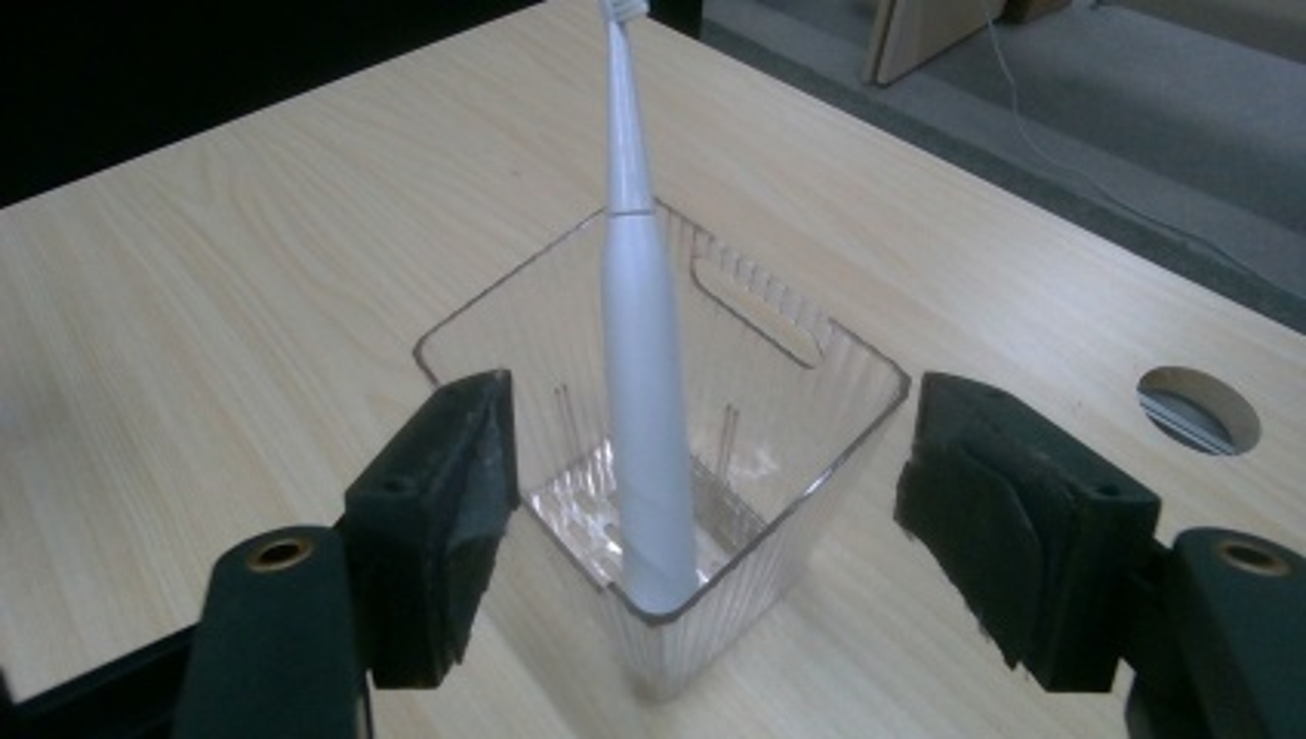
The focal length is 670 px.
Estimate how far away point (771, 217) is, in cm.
39.0
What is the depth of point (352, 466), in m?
0.288
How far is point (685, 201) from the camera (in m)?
0.399
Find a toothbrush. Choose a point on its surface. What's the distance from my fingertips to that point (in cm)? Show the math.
Where the fingertips would meet: at (704, 420), depth: about 11.2 cm
Toothbrush: at (642, 331), depth: about 20.2 cm
Forward = object depth - fingertip depth = 20.2 - 11.2 = 9.0 cm
Right of the fingertips: about -1.1 cm
Down from the fingertips: about -2.0 cm
Straight-line distance = sqrt(forward^2 + right^2 + down^2) = sqrt(9.0^2 + (-1.1)^2 + (-2.0)^2) = 9.3 cm
